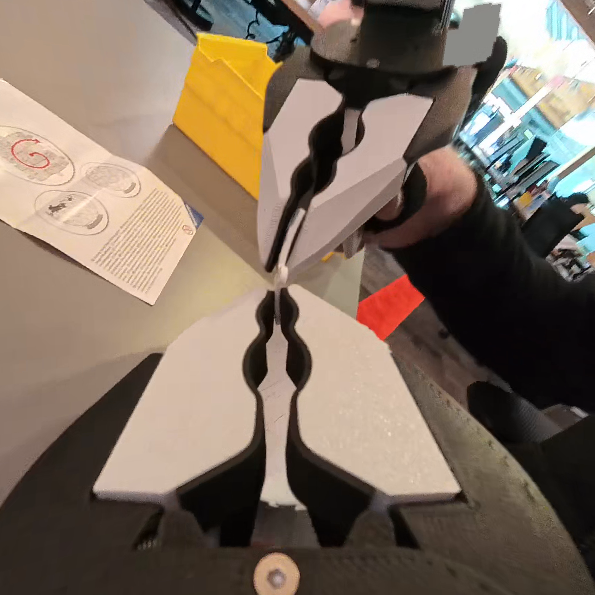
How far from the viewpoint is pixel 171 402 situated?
77 millimetres

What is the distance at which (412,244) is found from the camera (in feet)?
0.930

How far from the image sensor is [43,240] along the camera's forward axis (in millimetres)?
258

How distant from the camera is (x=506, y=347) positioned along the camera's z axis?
34.9 centimetres

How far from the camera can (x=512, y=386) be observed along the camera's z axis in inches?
14.85

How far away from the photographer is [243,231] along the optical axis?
0.433 meters

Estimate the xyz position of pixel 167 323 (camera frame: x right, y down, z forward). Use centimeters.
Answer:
(-10.2, 2.2, 28.2)

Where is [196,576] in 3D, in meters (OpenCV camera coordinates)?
(-0.013, 0.037, 0.046)

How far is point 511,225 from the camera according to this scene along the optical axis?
0.998 feet

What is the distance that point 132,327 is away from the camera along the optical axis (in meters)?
0.260

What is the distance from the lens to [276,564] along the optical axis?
0.159 feet

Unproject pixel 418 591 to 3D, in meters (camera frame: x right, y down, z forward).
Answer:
(0.016, 0.038, 0.046)
